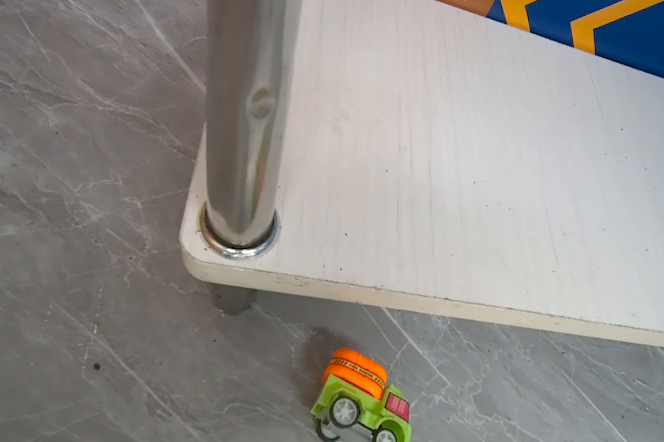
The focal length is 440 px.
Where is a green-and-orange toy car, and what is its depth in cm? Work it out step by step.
Position in the image: (362, 406)
Edge pixels: (323, 386), (410, 436)
Size in the image = √((410 - 323)² + (436 - 386)²) = 100 px
True size ≈ 4.5 cm
Depth = focal length · true size / size in the image = 440 · 4.5 / 100 = 19.8 cm
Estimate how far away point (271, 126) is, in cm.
12.4
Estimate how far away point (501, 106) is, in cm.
26.0
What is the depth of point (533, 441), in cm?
25.0
